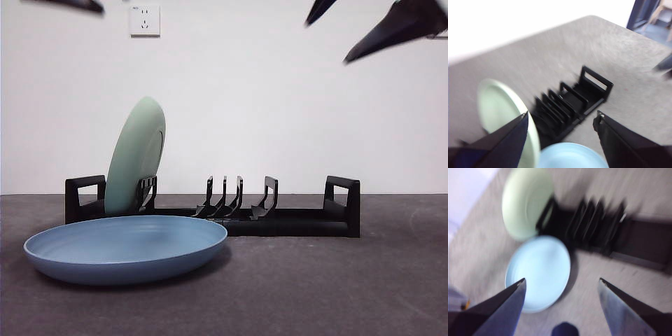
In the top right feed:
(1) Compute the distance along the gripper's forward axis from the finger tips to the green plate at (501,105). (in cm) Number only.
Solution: 19.4
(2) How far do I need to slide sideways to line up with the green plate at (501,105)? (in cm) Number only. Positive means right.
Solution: -13.4
